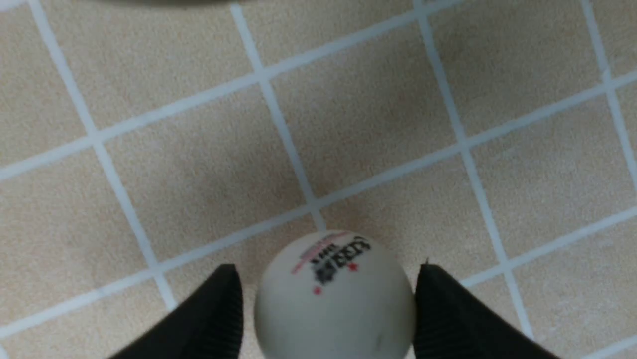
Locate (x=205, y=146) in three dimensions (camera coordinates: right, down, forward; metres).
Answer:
(-0.032, -0.011, 0.126)

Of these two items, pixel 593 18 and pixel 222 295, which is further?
pixel 593 18

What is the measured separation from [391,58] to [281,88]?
33 millimetres

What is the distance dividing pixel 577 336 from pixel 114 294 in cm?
14.1

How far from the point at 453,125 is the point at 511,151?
20 millimetres

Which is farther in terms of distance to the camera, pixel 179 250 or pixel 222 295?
pixel 179 250

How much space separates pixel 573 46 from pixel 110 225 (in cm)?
14.4

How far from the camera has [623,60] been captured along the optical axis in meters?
0.136

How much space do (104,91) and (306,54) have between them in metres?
0.056

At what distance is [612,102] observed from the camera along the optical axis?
5.39 inches

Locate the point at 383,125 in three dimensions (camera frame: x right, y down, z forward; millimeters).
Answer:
(18, -17, 130)

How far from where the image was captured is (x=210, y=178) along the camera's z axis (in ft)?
0.416

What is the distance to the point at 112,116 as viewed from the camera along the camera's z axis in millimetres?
123

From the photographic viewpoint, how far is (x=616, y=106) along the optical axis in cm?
13.7

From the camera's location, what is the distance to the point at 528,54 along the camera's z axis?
13.3 cm

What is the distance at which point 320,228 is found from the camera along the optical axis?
13.1 centimetres

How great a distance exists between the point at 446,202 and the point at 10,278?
125 millimetres

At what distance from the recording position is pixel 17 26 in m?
0.118

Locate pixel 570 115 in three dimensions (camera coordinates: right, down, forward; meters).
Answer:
(0.075, -0.021, 0.136)

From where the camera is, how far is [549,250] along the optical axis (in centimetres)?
13.9
